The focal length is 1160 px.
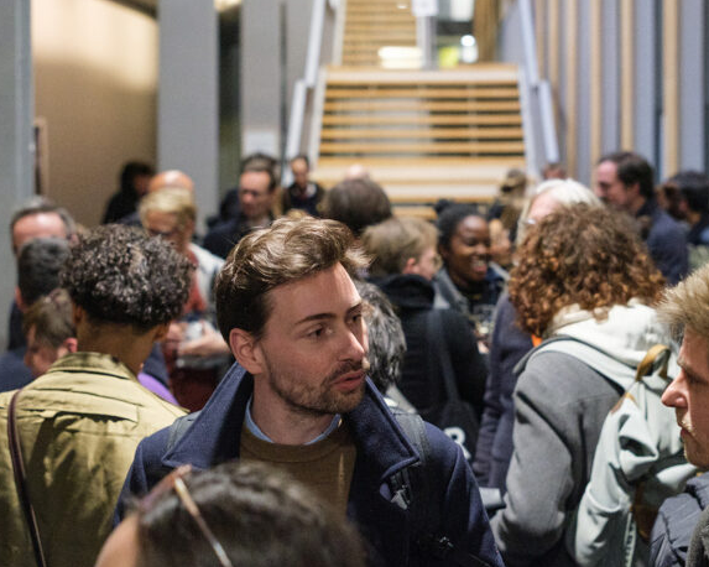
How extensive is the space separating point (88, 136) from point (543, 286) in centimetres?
1487

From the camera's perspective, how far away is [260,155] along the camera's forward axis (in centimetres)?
749

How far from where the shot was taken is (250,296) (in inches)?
85.0

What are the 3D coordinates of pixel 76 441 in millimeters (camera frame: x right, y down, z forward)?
(-588, 333, 2471)

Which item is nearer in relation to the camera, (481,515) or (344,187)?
(481,515)

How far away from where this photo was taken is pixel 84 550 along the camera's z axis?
2450mm

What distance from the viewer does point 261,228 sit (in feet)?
7.40

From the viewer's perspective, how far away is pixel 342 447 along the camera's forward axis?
81.4 inches

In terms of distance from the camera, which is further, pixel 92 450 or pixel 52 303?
pixel 52 303

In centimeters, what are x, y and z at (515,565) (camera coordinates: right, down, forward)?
(41, 72, 295)

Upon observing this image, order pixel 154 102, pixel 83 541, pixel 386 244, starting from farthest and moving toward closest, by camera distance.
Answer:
1. pixel 154 102
2. pixel 386 244
3. pixel 83 541

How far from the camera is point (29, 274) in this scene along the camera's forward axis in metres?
4.11

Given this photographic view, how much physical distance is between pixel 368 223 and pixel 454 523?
3.20 m

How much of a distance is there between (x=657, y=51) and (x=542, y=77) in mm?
8541

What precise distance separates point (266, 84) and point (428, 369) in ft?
36.3

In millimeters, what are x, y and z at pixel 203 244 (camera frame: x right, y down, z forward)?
(-919, -238, 7087)

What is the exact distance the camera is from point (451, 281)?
17.4 ft

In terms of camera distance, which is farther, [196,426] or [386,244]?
[386,244]

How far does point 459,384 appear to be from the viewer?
3871 millimetres

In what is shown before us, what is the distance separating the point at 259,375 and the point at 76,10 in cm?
1483

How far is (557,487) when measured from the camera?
2860mm

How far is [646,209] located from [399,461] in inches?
190

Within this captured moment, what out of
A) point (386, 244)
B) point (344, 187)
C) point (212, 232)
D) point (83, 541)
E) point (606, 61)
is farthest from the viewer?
point (606, 61)
